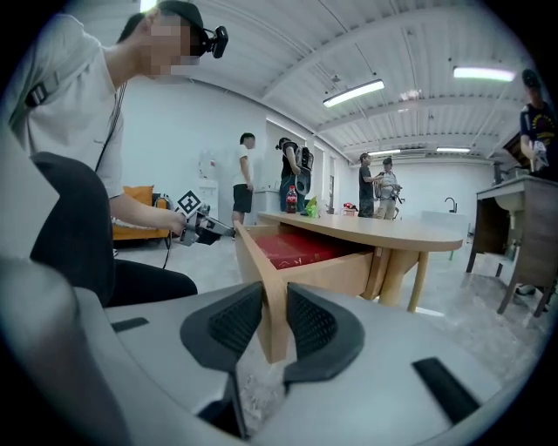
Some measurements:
Looking at the spot at pixel (252, 99) and the spot at pixel (162, 212), what sits nearer the lens is the spot at pixel (162, 212).
Of the two, the spot at pixel (324, 283) and the spot at pixel (201, 188), the one nearest the camera is the spot at pixel (324, 283).
Looking through the camera, the spot at pixel (223, 131) is about 6.7 ft away.
The camera is separated from the spot at pixel (189, 160) by 5.8 ft.
The spot at pixel (159, 179) lies at roughly 5.0 ft from the camera.
distance from the spot at pixel (324, 283) to the spot at pixel (201, 188) is roughly 6.4 ft
